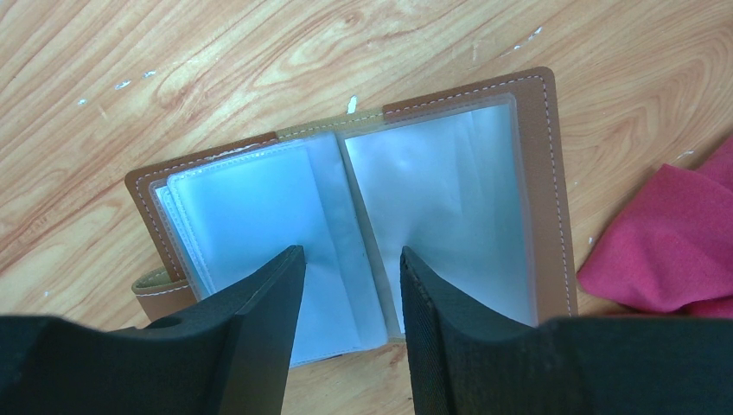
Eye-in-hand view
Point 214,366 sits 2.4 inches from the camera.
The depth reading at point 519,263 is 5.7 inches.
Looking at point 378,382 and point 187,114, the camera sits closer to point 187,114.
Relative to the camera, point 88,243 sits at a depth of 5.9 inches.
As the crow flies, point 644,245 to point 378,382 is 5.2 inches.
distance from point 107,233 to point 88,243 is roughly 0.4 inches
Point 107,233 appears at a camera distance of 5.9 inches.
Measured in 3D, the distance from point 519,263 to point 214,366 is 4.7 inches.
